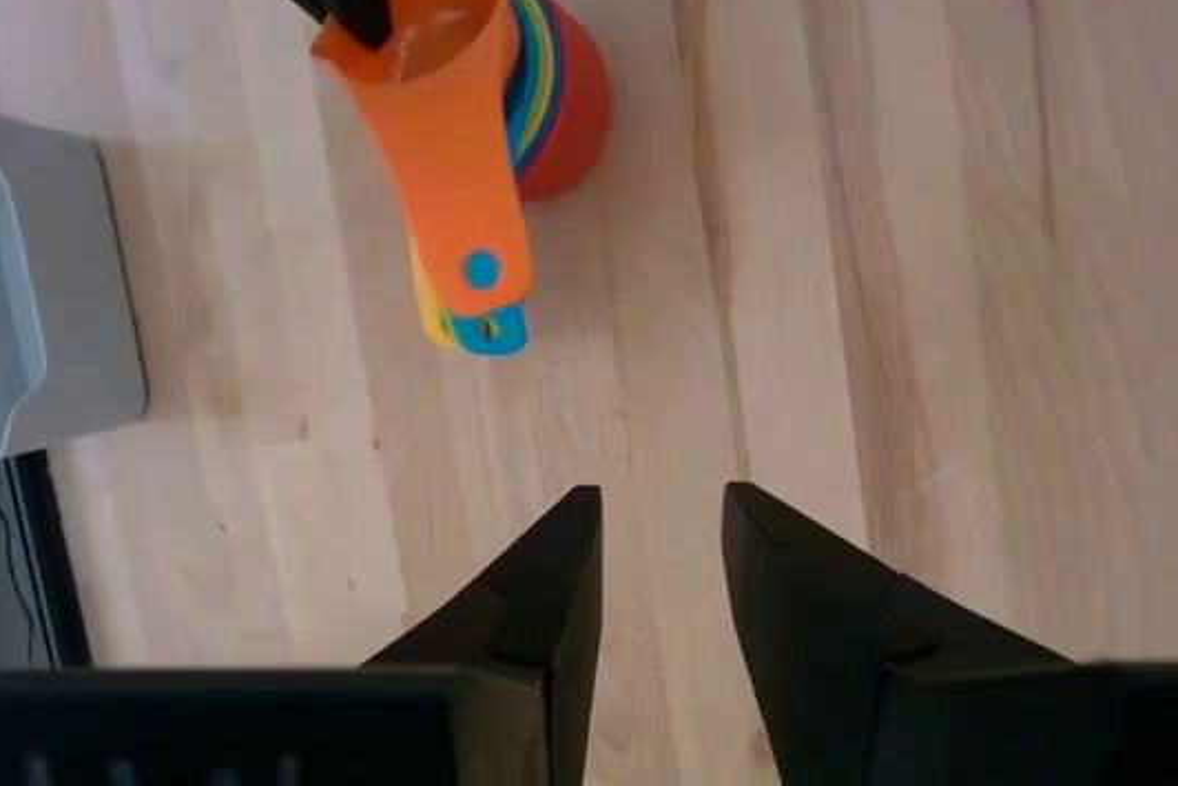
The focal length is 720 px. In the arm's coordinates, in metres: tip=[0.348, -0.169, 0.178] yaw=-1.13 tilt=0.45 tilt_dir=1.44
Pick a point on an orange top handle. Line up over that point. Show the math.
Orange top handle: pixel (441, 91)
Spot straight below the gripper: (809, 395)
Offset right in the picture ~ -0.107 m
Offset up in the picture ~ 0.104 m
Picture right, in the arm's axes = (cos(yaw), sin(yaw)) = (cos(-1.13), sin(-1.13)) = (0.427, -0.904)
Picture up, in the arm's axes = (-sin(yaw), cos(yaw)) = (0.904, 0.427)
Move = offset right * picture right + offset up * picture up = -0.107 * (0.427, -0.904) + 0.104 * (0.904, 0.427) = (0.048, 0.141) m
Target = tip + move = (0.348, -0.169) + (0.048, 0.141) = (0.396, -0.028) m
Length of the move = sqrt(0.048**2 + 0.141**2) = 0.149 m
Lined up already (within 0.02 m)? 0.149 >= 0.02, so no
